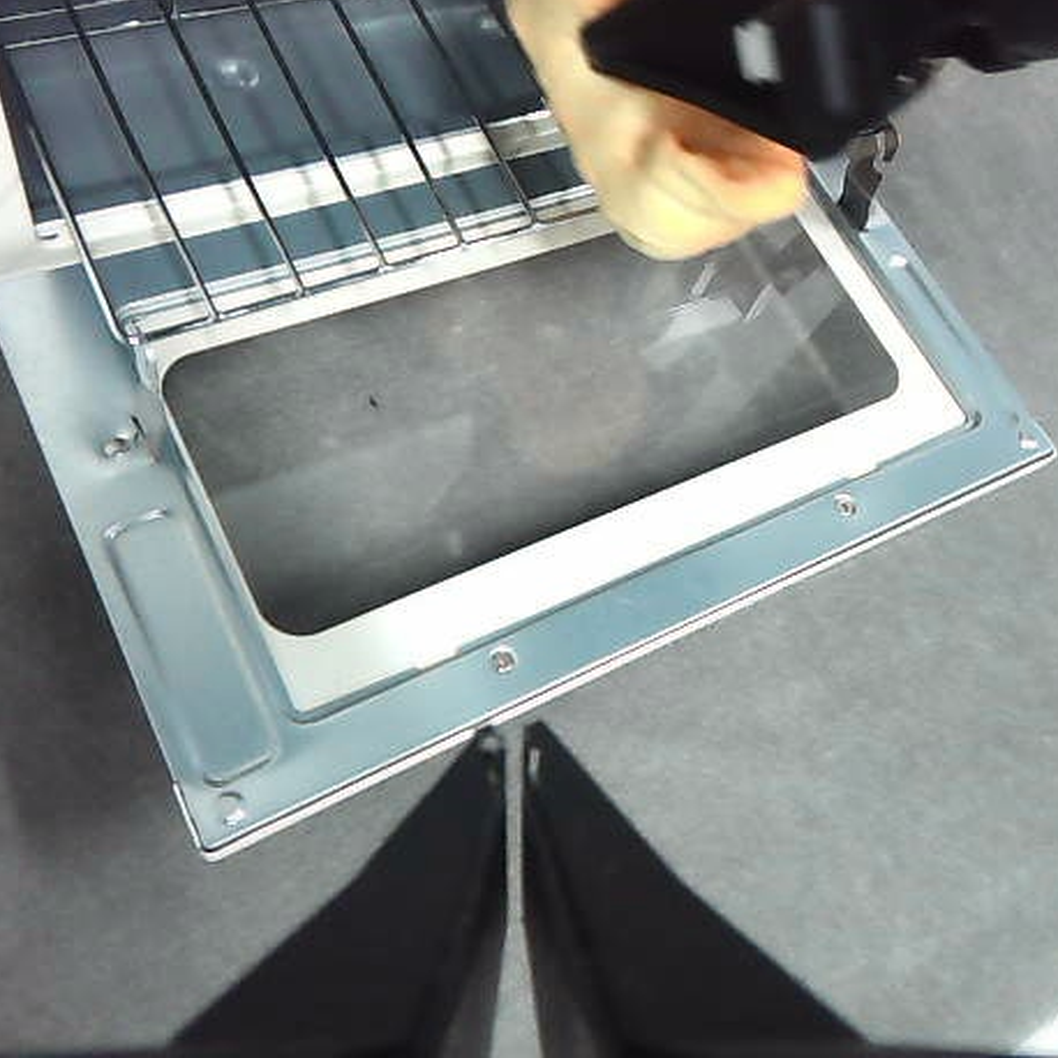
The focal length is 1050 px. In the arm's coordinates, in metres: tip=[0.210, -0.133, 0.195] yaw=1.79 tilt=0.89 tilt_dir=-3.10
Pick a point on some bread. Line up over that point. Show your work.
Bread: pixel (650, 144)
Going straight down, the gripper lands at: (384, 916)
Offset right in the picture: about 0.048 m
Offset up in the picture: about 0.176 m
Picture right, in the arm's axes = (cos(yaw), sin(yaw)) = (cos(1.79), sin(1.79)) = (-0.217, 0.976)
Picture up, in the arm's axes = (-sin(yaw), cos(yaw)) = (-0.976, -0.217)
Move = offset right * picture right + offset up * picture up = 0.048 * (-0.217, 0.976) + 0.176 * (-0.976, -0.217) = (-0.182, 0.009) m
Goal = tip + move = (0.210, -0.133) + (-0.182, 0.009) = (0.028, -0.124) m
Length of the move = sqrt((-0.182)^2 + 0.009^2) = 0.182 m
Already lined up (within 0.02 m)? 0.182 >= 0.02, so no
